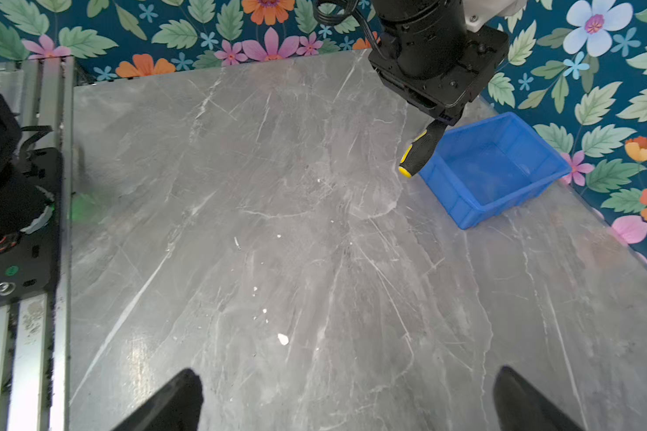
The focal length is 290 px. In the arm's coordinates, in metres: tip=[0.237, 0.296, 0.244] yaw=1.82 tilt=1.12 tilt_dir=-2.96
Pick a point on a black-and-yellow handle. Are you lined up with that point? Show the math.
Black-and-yellow handle: pixel (421, 151)
Where the gripper would land if lowered vertically: (301, 427)
Gap right in the image ≈ 0.093 m
Gap up in the image ≈ 0.201 m
Image right, in the arm's axes = (cos(yaw), sin(yaw)) = (cos(1.82), sin(1.82)) = (-0.247, 0.969)
Image up, in the arm's axes = (-sin(yaw), cos(yaw)) = (-0.969, -0.247)
Move = gap right * image right + gap up * image up = 0.093 * (-0.247, 0.969) + 0.201 * (-0.969, -0.247) = (-0.218, 0.040) m
Target = tip + move = (0.237, 0.296) + (-0.218, 0.040) = (0.019, 0.336) m
Length of the move = sqrt((-0.218)^2 + 0.040^2) = 0.222 m
Lined up (within 0.02 m)? 0.222 >= 0.02, so no
